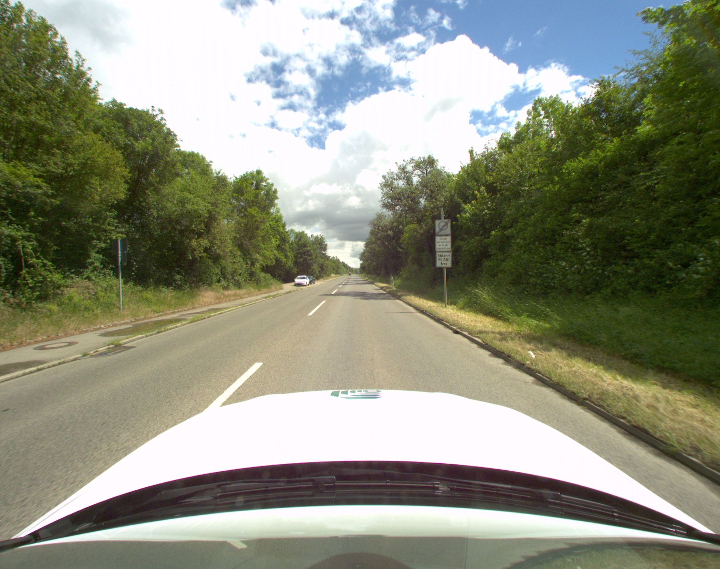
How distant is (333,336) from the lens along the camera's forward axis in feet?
25.2

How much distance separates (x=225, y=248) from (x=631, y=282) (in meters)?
19.7

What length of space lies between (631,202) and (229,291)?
21.0 meters

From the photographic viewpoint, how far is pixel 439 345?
6.55 metres

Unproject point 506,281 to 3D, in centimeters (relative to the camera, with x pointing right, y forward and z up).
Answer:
(557, 1208, 13)

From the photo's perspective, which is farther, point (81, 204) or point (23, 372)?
point (81, 204)

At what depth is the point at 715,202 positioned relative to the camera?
259 inches

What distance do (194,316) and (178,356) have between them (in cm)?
764

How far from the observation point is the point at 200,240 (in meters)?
17.9

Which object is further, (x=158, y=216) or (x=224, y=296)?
(x=224, y=296)

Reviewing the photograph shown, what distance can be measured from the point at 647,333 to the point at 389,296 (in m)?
14.4

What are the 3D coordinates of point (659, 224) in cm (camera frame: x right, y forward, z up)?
(695, 739, 139)

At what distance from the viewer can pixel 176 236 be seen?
1729 cm

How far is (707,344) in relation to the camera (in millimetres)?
4792

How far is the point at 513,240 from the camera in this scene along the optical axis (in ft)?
42.6

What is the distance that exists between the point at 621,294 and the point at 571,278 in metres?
1.14

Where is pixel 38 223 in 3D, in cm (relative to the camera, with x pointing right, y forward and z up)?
(-1040, 969, 196)

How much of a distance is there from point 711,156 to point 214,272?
77.4 feet

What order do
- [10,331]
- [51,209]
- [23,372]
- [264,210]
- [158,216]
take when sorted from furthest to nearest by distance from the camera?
[264,210], [158,216], [51,209], [10,331], [23,372]

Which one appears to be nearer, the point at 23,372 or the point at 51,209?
the point at 23,372

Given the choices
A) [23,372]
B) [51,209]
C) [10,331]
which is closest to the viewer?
[23,372]

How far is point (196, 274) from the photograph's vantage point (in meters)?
19.7

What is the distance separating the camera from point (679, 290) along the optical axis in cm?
651
